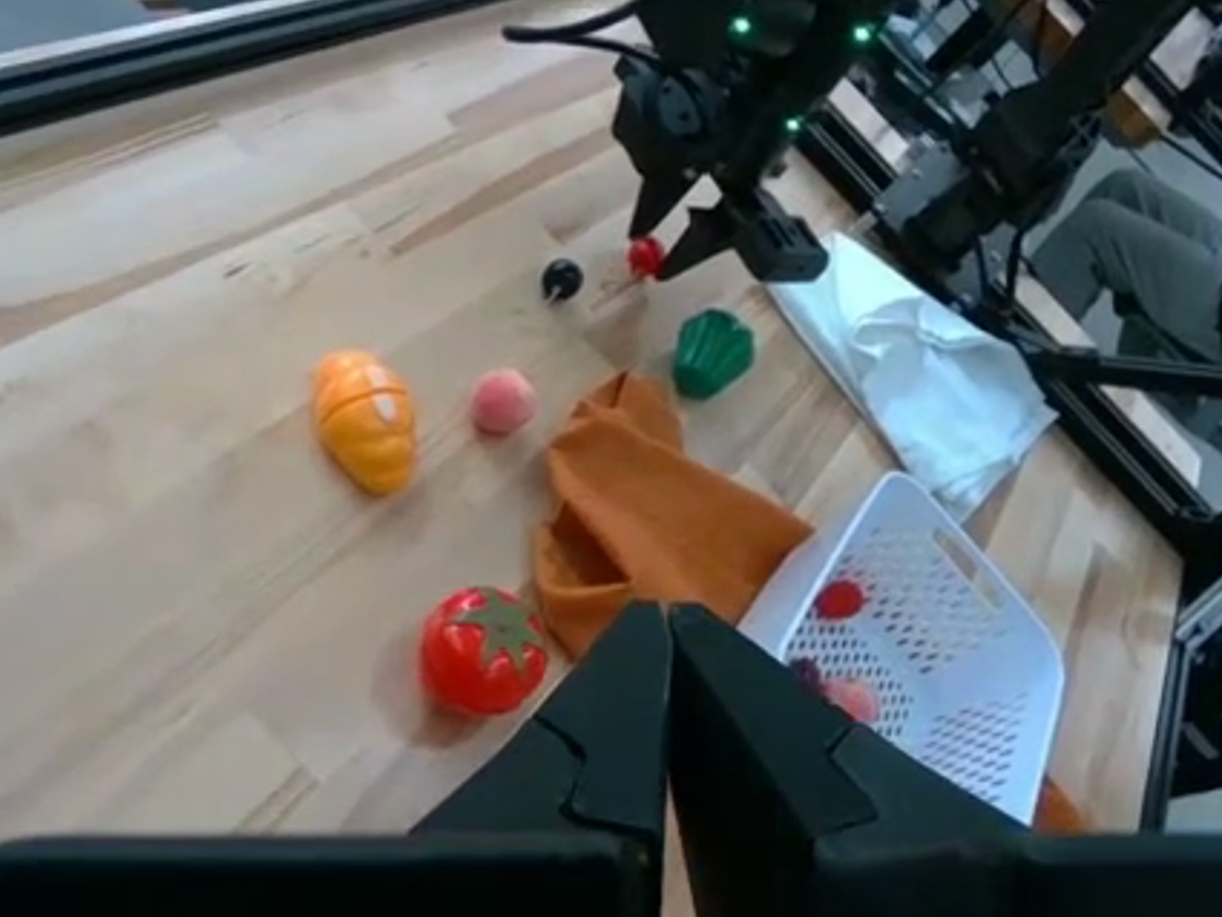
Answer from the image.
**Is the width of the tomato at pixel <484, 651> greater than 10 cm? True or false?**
False

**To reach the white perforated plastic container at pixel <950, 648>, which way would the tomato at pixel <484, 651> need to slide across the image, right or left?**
Right

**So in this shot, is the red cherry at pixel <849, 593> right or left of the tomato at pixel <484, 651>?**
Right

